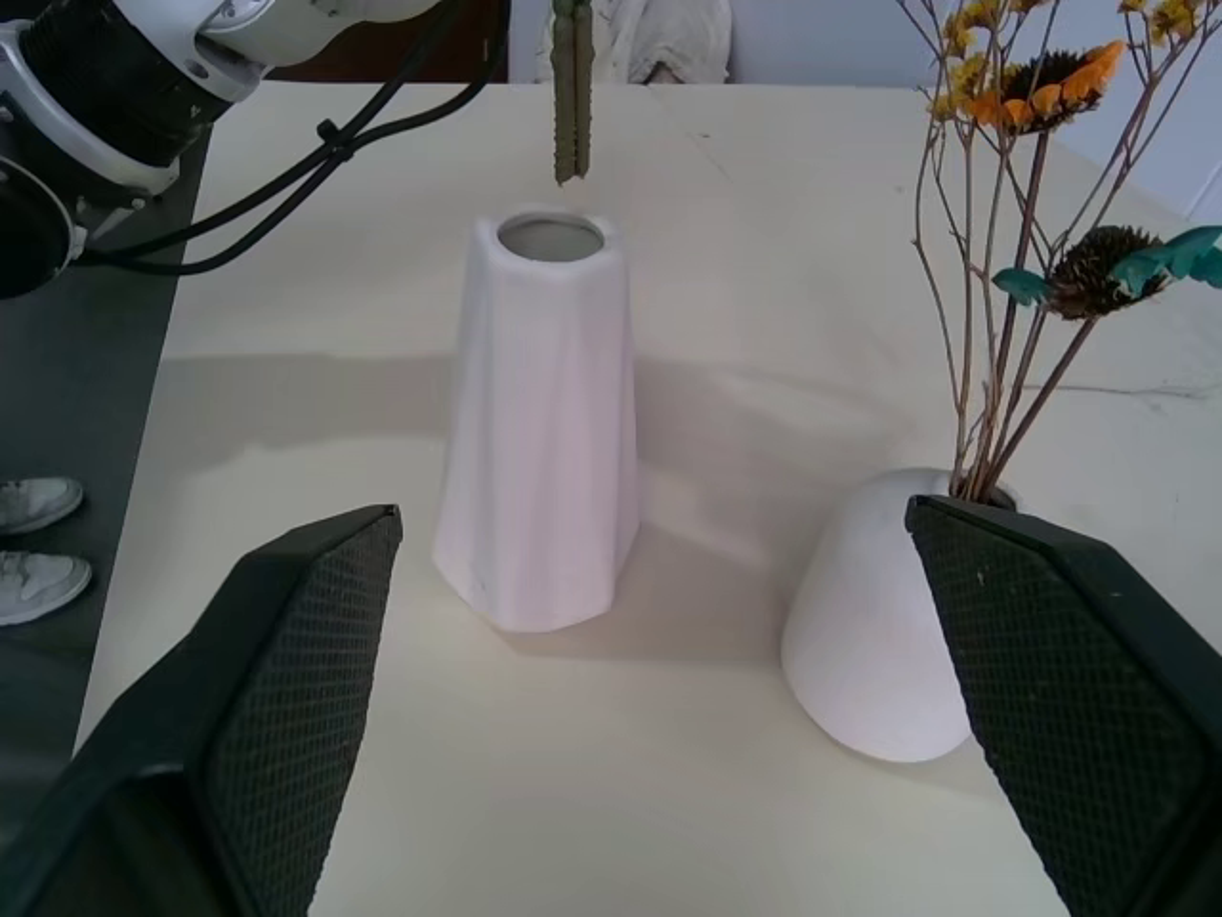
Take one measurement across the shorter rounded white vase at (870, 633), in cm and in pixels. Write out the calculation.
Actual size ≈ 9.5 cm
Edge pixels: (859, 490), (881, 757)
Size in the image = √((881 − 859)² + (757 − 490)²) = 268 px
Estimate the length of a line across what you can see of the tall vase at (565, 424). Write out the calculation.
Actual size ≈ 6.1 cm
Edge pixels: (452, 411), (634, 432)
Size in the image = √((634 − 452)² + (432 − 411)²) = 183 px
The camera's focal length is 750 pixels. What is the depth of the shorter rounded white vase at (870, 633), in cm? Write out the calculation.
Distance from the camera = focal length × actual size / size in the image = 750 × 9.5 / 268 = 26.6 cm
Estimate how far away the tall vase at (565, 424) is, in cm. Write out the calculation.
Distance from the camera = focal length × actual size / size in the image = 750 × 6.1 / 183 = 25.0 cm
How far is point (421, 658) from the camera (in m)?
0.273
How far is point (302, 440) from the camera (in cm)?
35.0
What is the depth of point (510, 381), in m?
0.224
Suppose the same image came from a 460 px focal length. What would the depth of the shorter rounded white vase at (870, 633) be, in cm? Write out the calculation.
Distance from the camera = focal length × actual size / size in the image = 460 × 9.5 / 268 = 16.3 cm
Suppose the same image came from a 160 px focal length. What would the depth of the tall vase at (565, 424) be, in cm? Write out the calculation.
Distance from the camera = focal length × actual size / size in the image = 160 × 6.1 / 183 = 5.3 cm
